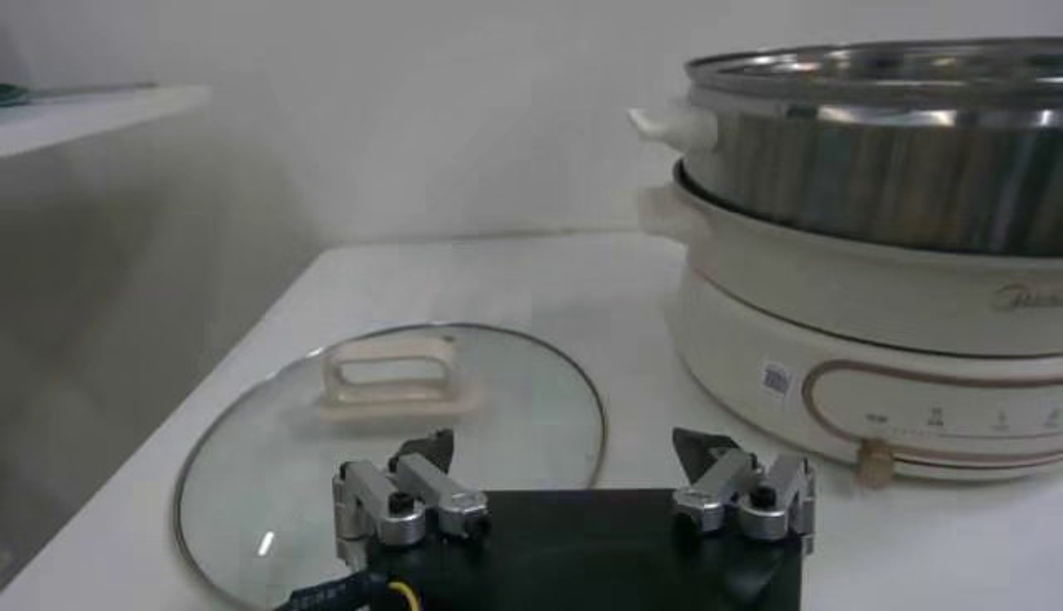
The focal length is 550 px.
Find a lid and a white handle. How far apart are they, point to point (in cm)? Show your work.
Lid: pixel (278, 452), depth ≈ 37.2 cm
White handle: pixel (681, 127), depth ≈ 31.9 cm
Offset across the image ≈ 33.3 cm
Depth offset = 37.2 - 31.9 = 5.3 cm
Total distance = √(offset across the image² + depth offset²) = √(33.3² + 5.3²) = 33.7 cm
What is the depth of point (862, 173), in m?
0.250
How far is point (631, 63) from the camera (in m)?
0.621
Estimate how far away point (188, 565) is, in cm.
29.9
